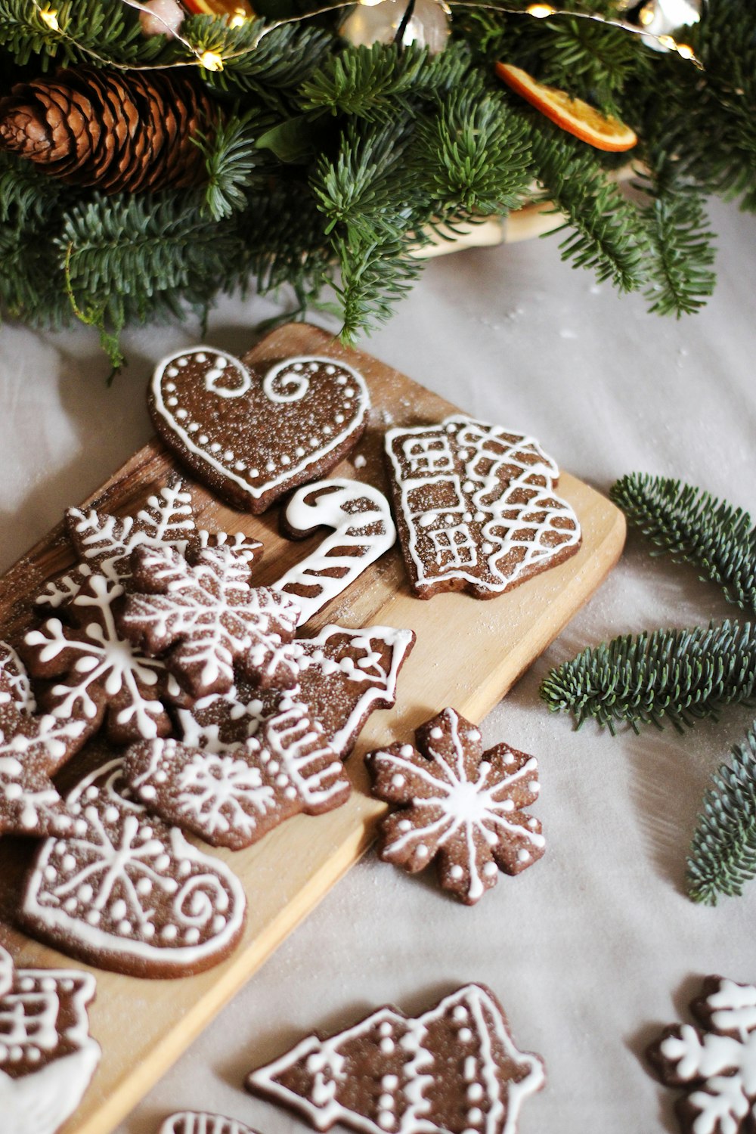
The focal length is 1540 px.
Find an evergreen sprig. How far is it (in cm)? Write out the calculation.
Location: (590, 211)
Edges: (533, 116), (637, 288)
Span in pixels = √((637 − 533)² + (288 − 116)²) = 201 px
Physical span ≈ 7.9 cm
Distance from the camera = focal length × physical span / span in pixels = 1540 × 7.9 / 201 = 60.5 cm
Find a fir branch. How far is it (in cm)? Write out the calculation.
Location: (142, 260)
Edges: (58, 267), (242, 255)
Span in pixels = √((242 − 58)² + (267 − 255)²) = 184 px
Physical span ≈ 7.4 cm
Distance from the camera = focal length × physical span / span in pixels = 1540 × 7.4 / 184 = 61.9 cm
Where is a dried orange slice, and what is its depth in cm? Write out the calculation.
Location: (569, 111)
Edges: (497, 69), (631, 147)
Span in pixels = √((631 − 497)² + (147 − 69)²) = 155 px
Physical span ≈ 6.1 cm
Distance from the camera = focal length × physical span / span in pixels = 1540 × 6.1 / 155 = 60.6 cm
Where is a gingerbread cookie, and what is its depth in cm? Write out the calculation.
Location: (320, 689)
Edges: (184, 737), (413, 644)
Span in pixels = √((413 − 184)² + (737 − 644)²) = 247 px
Physical span ≈ 9.0 cm
Distance from the camera = focal length × physical span / span in pixels = 1540 × 9.0 / 247 = 56.1 cm
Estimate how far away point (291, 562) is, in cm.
59.9
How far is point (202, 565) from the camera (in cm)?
56.2
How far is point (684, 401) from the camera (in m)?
0.705
